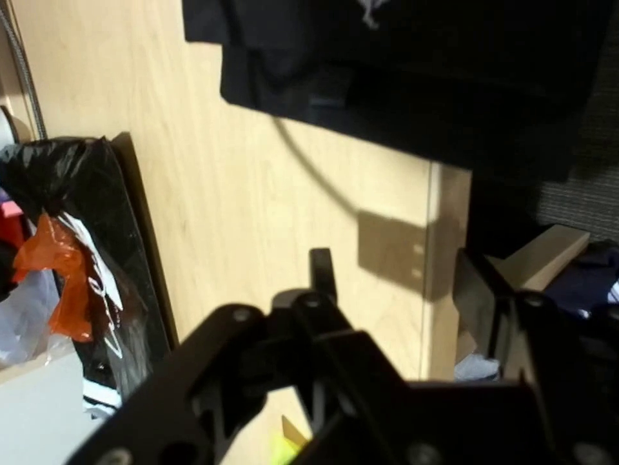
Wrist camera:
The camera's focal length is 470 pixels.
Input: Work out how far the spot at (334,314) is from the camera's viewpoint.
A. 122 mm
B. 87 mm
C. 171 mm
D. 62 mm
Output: A
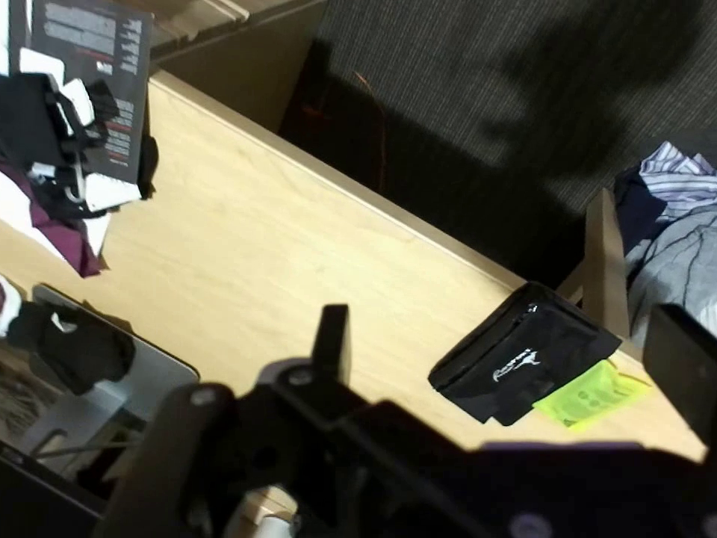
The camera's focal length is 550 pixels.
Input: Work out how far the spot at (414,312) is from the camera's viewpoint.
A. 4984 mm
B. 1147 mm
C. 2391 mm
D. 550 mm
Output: D
